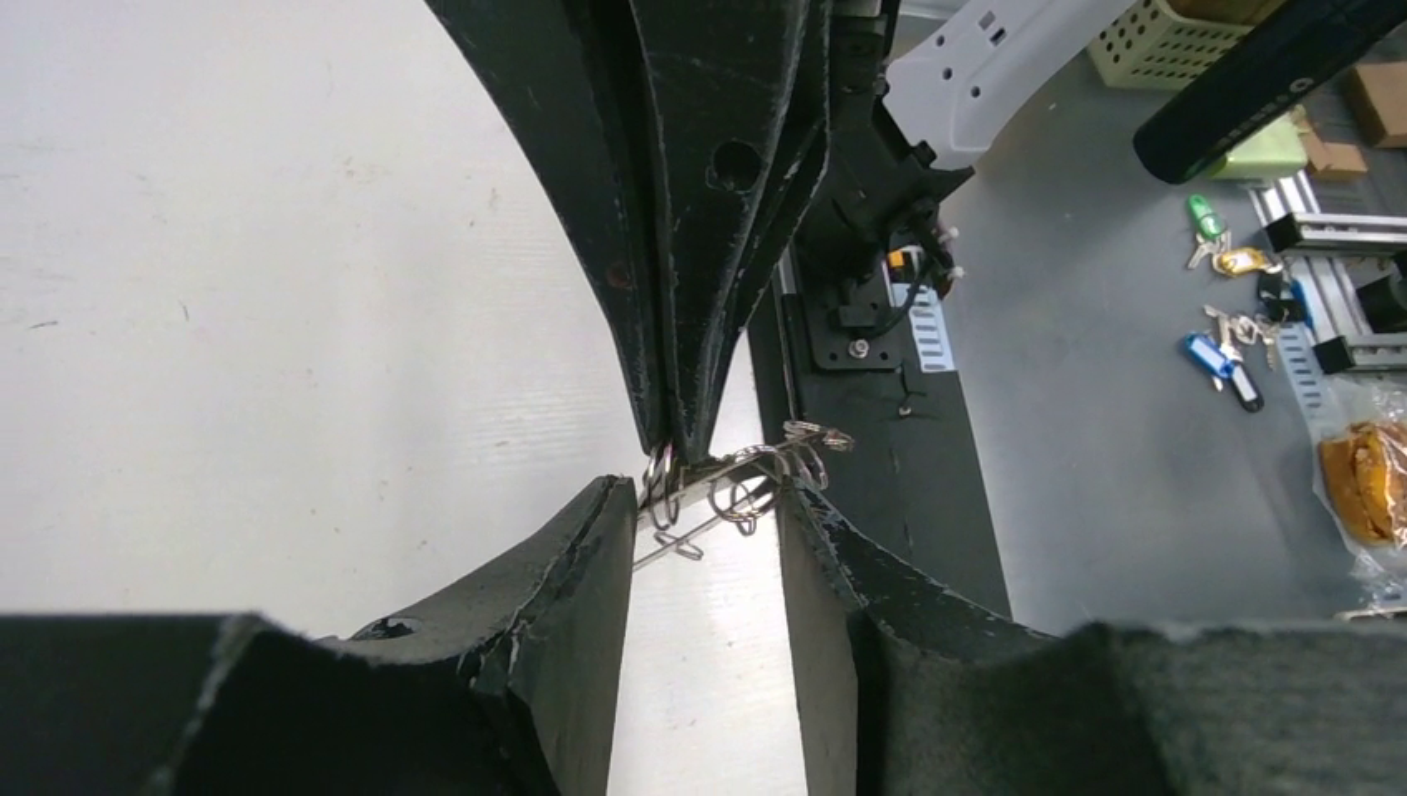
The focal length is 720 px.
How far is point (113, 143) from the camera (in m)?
0.443
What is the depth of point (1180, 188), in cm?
67.4
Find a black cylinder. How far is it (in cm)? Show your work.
Pixel: (1248, 95)
Opposite edges: (1244, 40), (1291, 105)
Size in pixels = √((1291 - 1244)² + (105 - 40)²) = 80 px
True size ≈ 6.5 cm
Depth = focal length × true size / size in pixels = 720 × 6.5 / 80 = 58.5 cm
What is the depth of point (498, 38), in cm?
9.8
